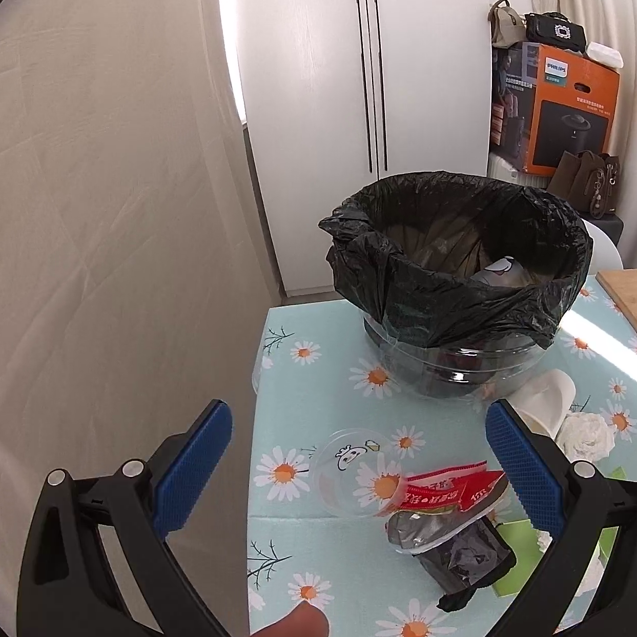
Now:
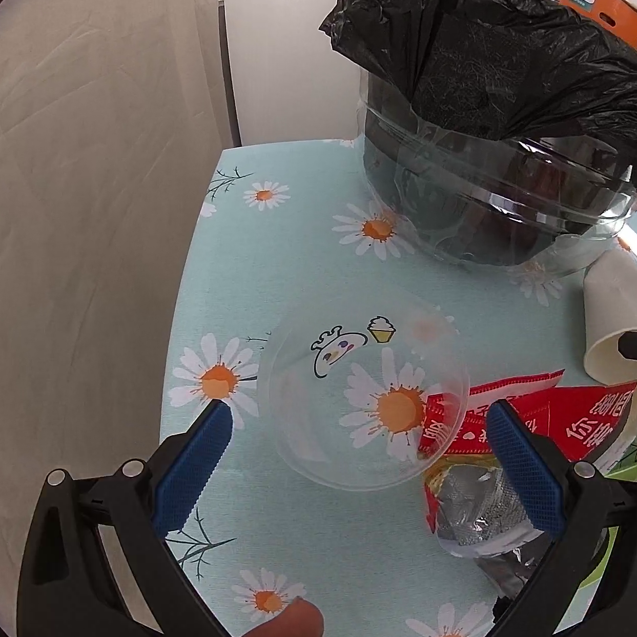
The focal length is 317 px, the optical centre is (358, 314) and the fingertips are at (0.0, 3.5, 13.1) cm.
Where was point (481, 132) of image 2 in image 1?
[417, 344]
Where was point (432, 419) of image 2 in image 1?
[403, 491]
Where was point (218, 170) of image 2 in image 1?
[269, 328]
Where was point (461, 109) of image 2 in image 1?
[406, 332]
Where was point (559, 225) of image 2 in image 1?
[481, 378]
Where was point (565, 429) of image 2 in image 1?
[471, 495]
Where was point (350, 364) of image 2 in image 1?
[359, 462]
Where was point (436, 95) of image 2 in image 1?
[392, 324]
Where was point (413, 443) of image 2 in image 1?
[394, 504]
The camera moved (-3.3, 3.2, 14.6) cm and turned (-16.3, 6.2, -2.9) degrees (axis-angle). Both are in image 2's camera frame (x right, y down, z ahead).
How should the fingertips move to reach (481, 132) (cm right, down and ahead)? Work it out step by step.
Same point in image 1: (417, 344)
Lens distortion: too large to triangulate
Depth ~ 11.6 cm
Right of the camera ~ 5.5 cm
Down from the camera ~ -8.1 cm
Offset = (right, down, depth) - fingertips = (5.5, -8.1, 11.6) - (0.0, 3.5, 13.1) = (5.5, -11.6, -1.5) cm
Is that point where the fingertips would close? no
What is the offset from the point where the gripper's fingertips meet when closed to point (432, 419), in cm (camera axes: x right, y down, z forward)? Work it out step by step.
Same point in image 1: (403, 491)
Lens distortion: large, but it has little effect on this depth
Without the rotation = (403, 491) rotated by (16.3, -6.2, 2.9) degrees = (359, 387)
Parallax in x = 359 - 432 = -73 px
Pixels from centre = 359 - 358 = 1 px
Depth = (focal length * move right - pixels from centre * move ahead) / parallax = (317 * (-3.3) - 1 * 14.6) / (-73) = (-1046.1 - 14.6) / (-73) = -1060.7 / (-73) = 14.5 cm
Right of the camera ~ 3.6 cm
Down from the camera ~ 5.1 cm
Offset = (right, down, depth) - fingertips = (3.6, 5.1, 14.5) - (0.0, 3.5, 13.1) = (3.6, 1.6, 1.4) cm
Is that point where the fingertips would close? no
